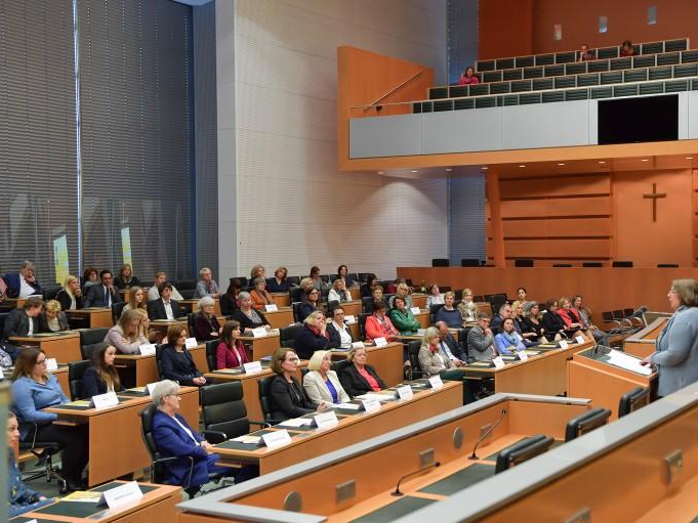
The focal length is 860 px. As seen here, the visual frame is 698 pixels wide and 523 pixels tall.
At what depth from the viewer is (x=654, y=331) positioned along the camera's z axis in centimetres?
942

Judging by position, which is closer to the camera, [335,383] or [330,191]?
[335,383]

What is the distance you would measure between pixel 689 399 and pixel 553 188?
51.6ft

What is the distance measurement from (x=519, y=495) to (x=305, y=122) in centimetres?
1515

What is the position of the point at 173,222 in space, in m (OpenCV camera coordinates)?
(-3.17, -0.71, 15.62)

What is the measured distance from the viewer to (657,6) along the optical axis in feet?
62.9

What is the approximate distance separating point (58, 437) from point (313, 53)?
12.4 meters

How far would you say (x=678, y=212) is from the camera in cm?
1769

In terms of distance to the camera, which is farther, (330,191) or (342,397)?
(330,191)

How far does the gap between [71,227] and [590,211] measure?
1055 cm

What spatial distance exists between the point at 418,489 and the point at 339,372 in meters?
3.85

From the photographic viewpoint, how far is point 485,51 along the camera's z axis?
67.0 ft

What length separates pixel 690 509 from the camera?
9.66 feet

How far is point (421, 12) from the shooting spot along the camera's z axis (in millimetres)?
20427

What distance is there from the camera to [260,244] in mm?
15605

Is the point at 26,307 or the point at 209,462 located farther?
the point at 26,307

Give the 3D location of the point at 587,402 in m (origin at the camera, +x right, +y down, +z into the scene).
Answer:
(1.23, 0.73, 4.43)

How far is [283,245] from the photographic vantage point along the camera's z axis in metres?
16.2

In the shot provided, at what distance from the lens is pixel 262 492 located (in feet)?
9.07

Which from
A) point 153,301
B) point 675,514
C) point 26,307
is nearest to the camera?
point 675,514

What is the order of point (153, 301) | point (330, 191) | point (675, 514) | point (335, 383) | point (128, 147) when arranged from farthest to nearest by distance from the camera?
point (330, 191), point (128, 147), point (153, 301), point (335, 383), point (675, 514)

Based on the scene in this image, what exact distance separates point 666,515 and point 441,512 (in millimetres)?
1287

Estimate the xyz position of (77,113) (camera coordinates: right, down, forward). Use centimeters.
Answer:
(-436, -239, 1387)
